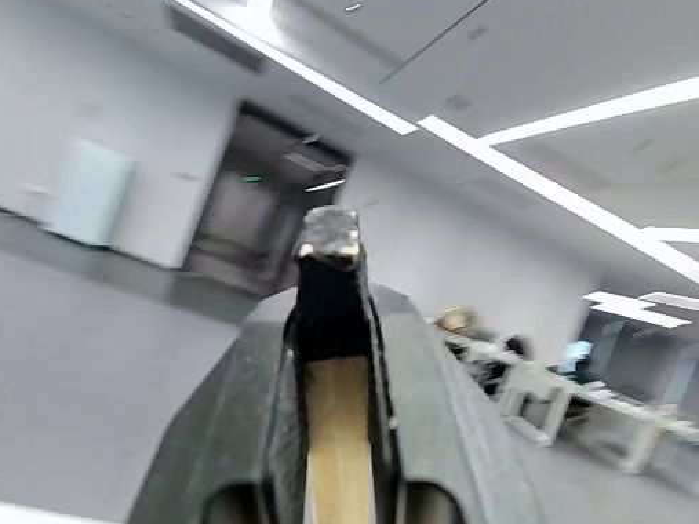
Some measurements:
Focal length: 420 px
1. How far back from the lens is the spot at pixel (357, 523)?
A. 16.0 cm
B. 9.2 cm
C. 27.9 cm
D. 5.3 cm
B.
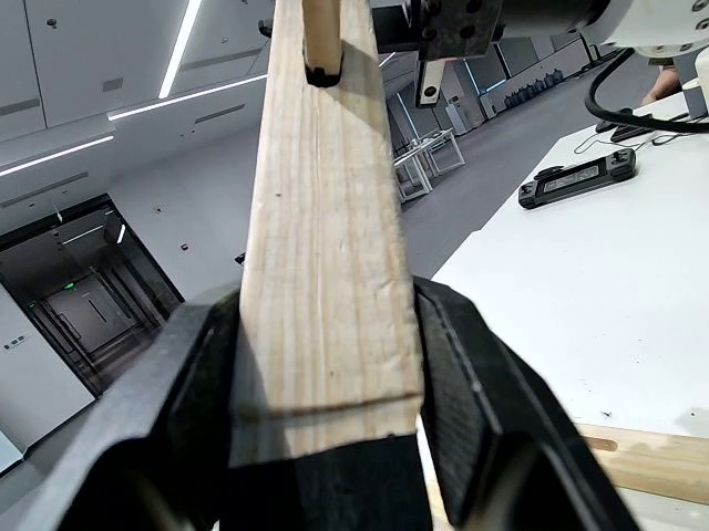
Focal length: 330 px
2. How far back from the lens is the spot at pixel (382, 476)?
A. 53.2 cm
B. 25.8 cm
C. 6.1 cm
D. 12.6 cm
C.
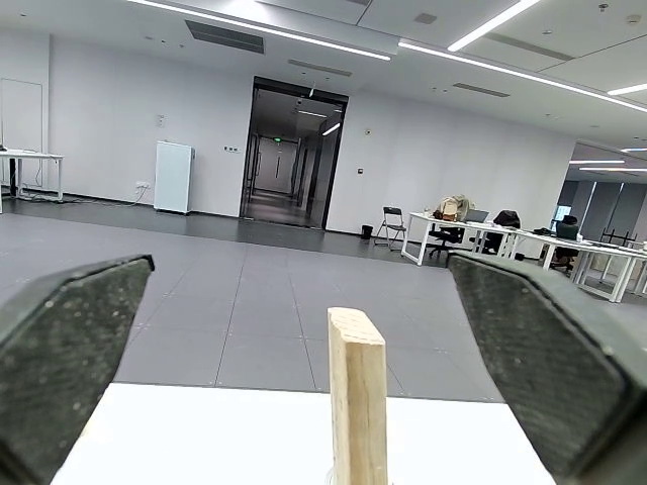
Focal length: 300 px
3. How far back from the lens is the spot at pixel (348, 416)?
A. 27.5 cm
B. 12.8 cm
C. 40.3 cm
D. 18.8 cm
B.
